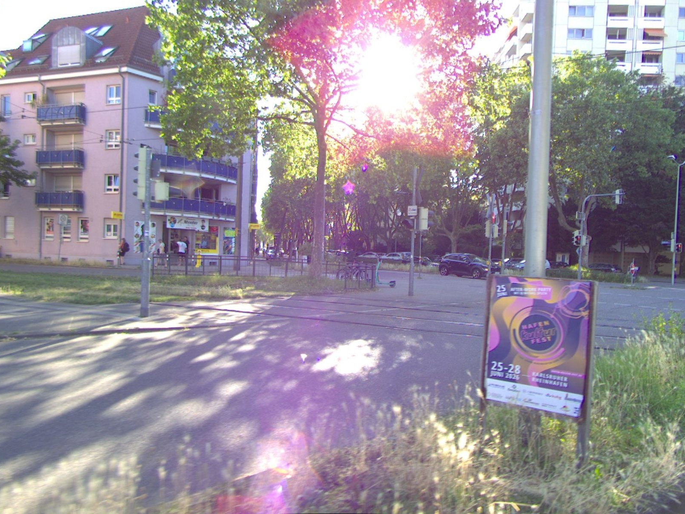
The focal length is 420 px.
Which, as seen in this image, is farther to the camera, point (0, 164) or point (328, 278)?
point (0, 164)

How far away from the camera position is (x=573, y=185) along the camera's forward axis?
43.2 meters

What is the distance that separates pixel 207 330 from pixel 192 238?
24.3 meters

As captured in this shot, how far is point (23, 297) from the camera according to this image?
410 inches

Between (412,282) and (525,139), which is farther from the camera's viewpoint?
(412,282)

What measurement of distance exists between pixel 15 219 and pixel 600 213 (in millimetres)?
56710

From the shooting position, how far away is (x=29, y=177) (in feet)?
95.9

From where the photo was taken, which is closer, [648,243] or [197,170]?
[197,170]

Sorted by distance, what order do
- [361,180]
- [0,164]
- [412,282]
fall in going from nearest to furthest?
[412,282], [361,180], [0,164]

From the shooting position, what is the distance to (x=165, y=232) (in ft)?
103

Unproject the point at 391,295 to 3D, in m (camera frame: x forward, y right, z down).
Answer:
(14.05, 1.63, 1.24)

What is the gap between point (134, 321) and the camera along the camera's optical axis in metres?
7.52

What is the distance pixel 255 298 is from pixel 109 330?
5010 mm

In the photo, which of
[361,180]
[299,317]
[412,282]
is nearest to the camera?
[299,317]

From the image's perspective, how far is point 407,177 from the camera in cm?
1699

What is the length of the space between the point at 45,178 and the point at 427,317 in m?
30.2

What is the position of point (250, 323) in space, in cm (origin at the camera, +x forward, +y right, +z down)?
(824, -181, 126)

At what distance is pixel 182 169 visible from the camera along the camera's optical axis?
28.5 meters

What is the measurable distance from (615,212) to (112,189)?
158ft

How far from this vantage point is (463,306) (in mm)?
11913

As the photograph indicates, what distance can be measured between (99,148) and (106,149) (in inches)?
19.8

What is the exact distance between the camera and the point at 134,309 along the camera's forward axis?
30.0 ft

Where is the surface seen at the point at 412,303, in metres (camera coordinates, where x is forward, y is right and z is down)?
(12.20, 2.03, 1.30)
